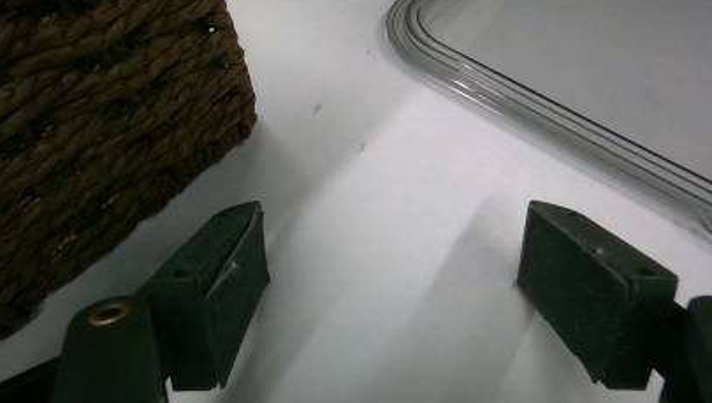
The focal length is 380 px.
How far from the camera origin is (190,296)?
0.06 metres

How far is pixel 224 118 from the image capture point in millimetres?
109

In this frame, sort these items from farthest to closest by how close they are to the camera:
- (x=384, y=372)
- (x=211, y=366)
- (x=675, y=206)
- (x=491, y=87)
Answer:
(x=491, y=87) → (x=675, y=206) → (x=384, y=372) → (x=211, y=366)

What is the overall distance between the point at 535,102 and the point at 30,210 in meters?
0.14

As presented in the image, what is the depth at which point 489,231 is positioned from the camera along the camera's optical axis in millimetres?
109

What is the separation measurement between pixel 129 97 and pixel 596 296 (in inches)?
3.98

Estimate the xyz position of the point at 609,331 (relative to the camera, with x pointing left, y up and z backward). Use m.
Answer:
(-0.041, -0.021, -0.061)

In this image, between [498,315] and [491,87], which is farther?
[491,87]

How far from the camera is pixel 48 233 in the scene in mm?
84

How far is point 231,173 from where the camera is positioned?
118mm

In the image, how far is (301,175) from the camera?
0.12 m

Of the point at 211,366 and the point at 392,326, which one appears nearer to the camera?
the point at 211,366

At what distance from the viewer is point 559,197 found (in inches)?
4.51

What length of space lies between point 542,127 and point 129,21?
12.0 centimetres

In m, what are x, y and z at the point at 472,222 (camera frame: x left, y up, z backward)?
(-0.034, -0.006, -0.110)

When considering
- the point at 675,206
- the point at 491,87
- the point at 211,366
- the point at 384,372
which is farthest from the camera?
the point at 491,87

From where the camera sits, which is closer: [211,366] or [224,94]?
[211,366]

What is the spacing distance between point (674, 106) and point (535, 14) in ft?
0.21

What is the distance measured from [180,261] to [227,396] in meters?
0.04

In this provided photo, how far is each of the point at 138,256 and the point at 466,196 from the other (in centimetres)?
9.5

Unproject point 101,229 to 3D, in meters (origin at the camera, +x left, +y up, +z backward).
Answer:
(0.063, -0.007, -0.094)

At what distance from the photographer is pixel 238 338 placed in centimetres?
7.4

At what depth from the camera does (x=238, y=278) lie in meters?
0.07
